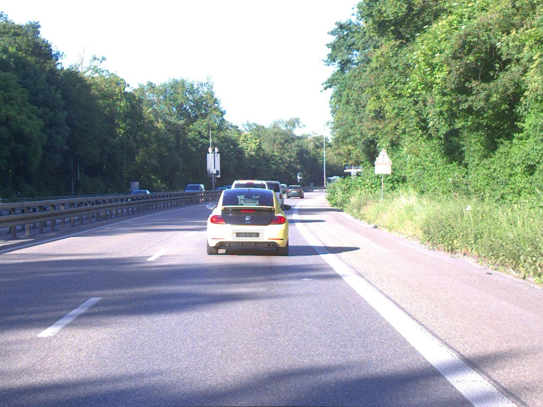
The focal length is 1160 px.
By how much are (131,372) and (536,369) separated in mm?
3390

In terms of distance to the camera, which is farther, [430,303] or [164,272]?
[164,272]

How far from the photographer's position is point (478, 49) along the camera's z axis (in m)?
34.5

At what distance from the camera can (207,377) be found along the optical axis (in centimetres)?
916

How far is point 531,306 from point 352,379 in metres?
6.46

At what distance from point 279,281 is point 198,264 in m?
3.60

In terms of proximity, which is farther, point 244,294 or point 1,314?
point 244,294

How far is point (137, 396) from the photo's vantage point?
835cm

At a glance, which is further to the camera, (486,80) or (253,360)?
(486,80)

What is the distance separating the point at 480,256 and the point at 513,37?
1070 cm

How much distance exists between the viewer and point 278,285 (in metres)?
17.7

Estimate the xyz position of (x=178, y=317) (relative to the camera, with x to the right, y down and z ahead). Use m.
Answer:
(-1.08, 1.31, 13.37)

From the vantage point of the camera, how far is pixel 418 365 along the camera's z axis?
9.92 meters

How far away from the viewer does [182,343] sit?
11086 millimetres

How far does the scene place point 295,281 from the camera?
60.7 ft

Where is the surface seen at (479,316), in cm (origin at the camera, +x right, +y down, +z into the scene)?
(244, 132, 1367)

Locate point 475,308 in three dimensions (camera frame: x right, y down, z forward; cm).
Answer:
(256, 131, 1462)

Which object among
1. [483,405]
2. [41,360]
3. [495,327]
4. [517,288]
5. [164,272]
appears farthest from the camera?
[164,272]

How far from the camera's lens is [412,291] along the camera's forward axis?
17.0 meters

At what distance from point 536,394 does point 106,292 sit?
8.92 meters

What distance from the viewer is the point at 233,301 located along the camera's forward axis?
15215mm

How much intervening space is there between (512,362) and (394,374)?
1387 millimetres

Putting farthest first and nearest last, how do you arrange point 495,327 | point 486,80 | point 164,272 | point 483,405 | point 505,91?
point 486,80 → point 505,91 → point 164,272 → point 495,327 → point 483,405
